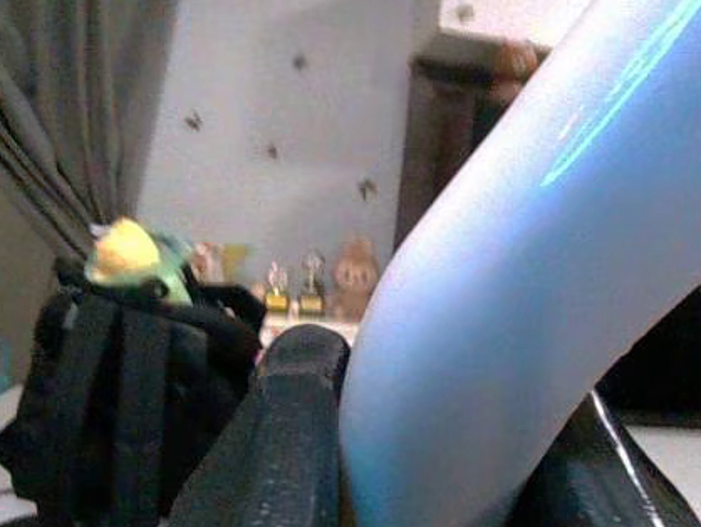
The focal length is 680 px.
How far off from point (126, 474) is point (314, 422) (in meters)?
0.665

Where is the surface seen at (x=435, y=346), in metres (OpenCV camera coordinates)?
(0.008, 0.008, 0.061)

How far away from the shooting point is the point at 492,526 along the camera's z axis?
0.210 feet

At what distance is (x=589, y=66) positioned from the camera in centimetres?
6.1

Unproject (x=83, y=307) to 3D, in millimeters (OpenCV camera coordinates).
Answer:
(-275, 46, 696)

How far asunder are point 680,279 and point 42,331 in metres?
0.763

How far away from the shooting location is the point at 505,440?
0.061 meters

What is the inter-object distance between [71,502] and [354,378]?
705 millimetres

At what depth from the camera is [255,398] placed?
70mm

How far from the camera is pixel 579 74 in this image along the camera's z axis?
6.1cm

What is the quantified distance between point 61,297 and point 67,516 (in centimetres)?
22.5

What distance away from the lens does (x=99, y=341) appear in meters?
0.679

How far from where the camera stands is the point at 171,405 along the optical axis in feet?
2.307

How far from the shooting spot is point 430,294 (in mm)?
62

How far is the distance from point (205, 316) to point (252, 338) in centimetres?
7.3

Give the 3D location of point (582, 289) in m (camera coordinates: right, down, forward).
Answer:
(0.020, 0.002, 0.058)

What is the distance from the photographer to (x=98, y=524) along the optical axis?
0.687m
